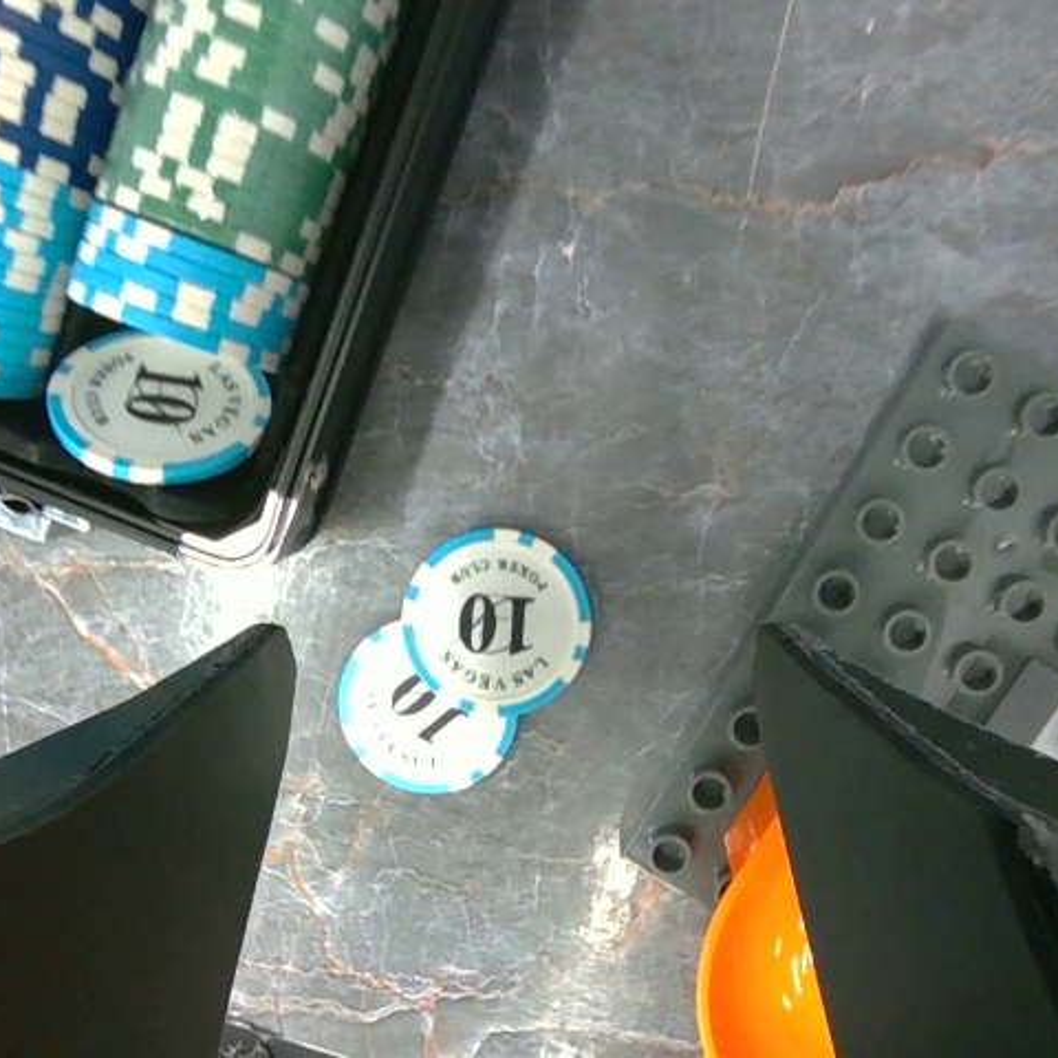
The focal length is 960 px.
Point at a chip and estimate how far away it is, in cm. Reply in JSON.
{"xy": [499, 611], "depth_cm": 20.1}
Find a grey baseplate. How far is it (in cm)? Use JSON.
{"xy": [999, 468], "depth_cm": 17.8}
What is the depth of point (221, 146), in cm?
15.1
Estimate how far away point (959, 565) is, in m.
0.185
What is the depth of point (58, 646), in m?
0.217
